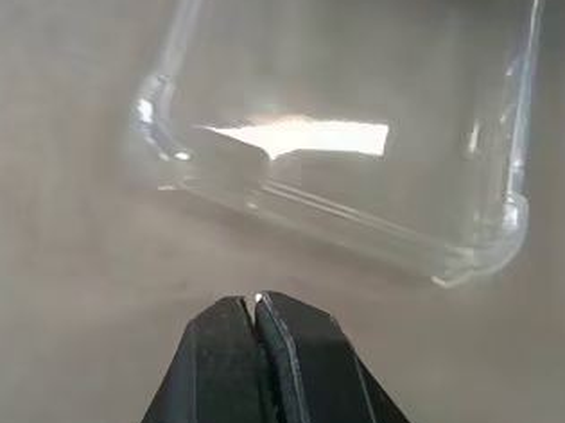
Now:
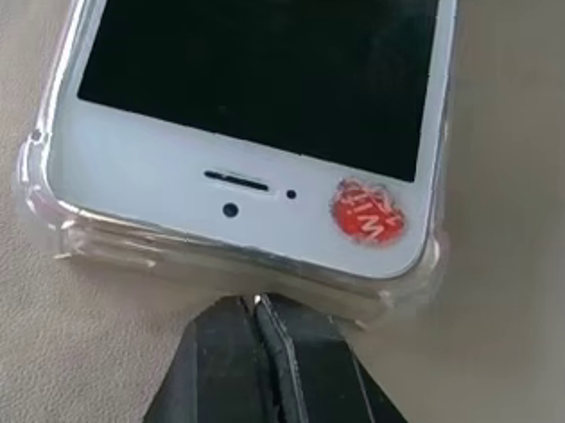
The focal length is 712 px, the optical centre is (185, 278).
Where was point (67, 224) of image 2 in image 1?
moved
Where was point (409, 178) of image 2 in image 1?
moved
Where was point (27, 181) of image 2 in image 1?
moved
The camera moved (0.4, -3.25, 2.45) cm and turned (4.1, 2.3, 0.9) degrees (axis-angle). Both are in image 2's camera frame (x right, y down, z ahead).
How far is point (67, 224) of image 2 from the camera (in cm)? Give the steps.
Match in image 1: it moved, so can't triangulate
Depth by eye ≈ 10.1 cm
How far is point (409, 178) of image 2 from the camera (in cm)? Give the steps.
Match in image 1: it moved, so can't triangulate
Depth by eye ≈ 10.4 cm
